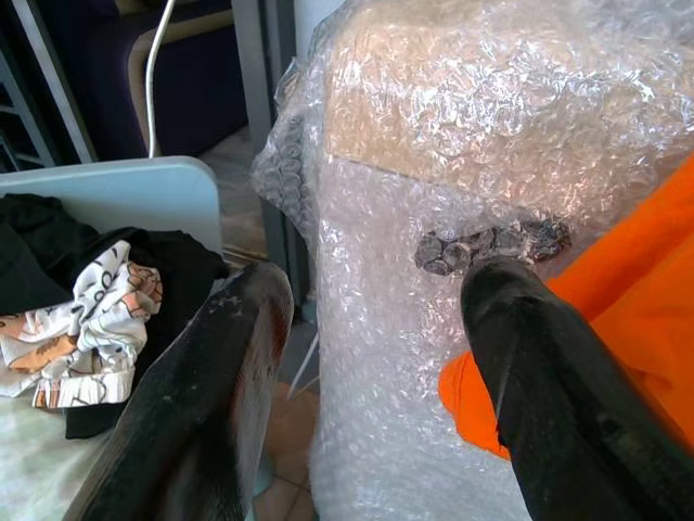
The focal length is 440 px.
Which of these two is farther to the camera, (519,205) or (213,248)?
(213,248)

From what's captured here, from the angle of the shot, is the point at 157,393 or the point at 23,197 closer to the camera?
the point at 157,393

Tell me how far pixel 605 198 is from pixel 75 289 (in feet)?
1.092

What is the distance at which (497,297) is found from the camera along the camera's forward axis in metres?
0.087

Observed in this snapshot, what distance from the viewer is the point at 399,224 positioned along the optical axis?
7.13 inches

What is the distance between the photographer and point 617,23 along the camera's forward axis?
13.3cm

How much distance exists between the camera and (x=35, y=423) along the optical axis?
0.941 ft

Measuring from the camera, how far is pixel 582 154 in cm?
14.0

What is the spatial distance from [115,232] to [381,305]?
25.0 centimetres

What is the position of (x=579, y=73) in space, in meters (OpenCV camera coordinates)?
(0.071, -0.058, 0.135)

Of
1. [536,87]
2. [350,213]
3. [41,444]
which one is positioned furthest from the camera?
[41,444]

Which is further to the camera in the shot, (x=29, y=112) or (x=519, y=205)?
(x=29, y=112)

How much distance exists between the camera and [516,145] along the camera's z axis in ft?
0.487

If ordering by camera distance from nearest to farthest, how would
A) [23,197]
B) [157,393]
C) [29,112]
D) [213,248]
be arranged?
[157,393] → [23,197] → [213,248] → [29,112]

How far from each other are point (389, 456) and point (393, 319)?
0.097m

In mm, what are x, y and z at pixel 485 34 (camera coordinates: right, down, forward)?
(44, -76, 145)

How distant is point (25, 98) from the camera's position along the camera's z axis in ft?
3.190

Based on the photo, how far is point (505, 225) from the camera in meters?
0.158

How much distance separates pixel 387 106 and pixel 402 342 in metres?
0.105

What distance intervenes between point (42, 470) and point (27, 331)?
3.97 inches

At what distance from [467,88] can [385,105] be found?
3.2 cm

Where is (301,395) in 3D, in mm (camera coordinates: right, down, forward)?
(-103, 276, 887)

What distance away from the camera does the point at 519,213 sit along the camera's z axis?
0.154m
